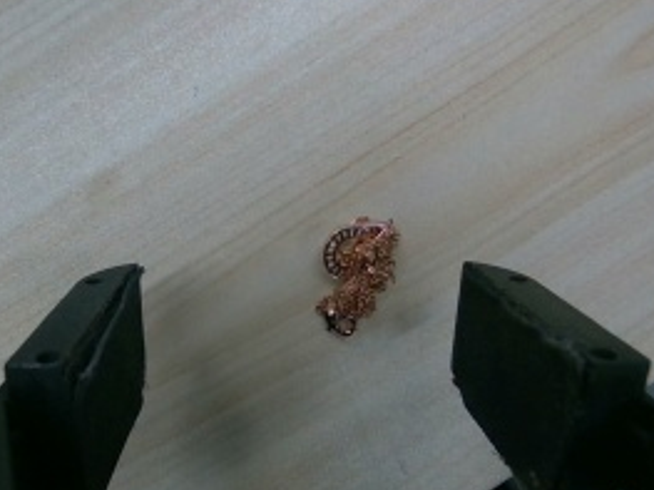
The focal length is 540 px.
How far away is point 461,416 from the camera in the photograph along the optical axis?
12.0cm

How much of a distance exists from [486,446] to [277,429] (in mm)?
46

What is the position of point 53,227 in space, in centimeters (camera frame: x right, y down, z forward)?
(-5.6, -0.4, 10.5)

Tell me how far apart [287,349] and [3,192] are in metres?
0.067

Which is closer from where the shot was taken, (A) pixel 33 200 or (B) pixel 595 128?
(A) pixel 33 200

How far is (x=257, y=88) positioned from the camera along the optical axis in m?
0.112

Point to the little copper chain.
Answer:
(359, 277)

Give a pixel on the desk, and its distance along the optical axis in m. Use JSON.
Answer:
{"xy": [41, 113], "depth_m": 0.105}

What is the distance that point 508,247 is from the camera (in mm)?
122

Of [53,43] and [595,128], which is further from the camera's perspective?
[595,128]

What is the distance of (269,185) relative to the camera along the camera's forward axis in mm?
113

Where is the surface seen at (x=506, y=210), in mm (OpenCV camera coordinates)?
(38, -7, 122)

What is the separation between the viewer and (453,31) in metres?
0.120

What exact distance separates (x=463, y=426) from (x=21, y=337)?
0.315 ft

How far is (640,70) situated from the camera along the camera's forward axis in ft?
0.417

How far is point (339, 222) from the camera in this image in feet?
0.379

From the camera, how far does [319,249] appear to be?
0.115 m
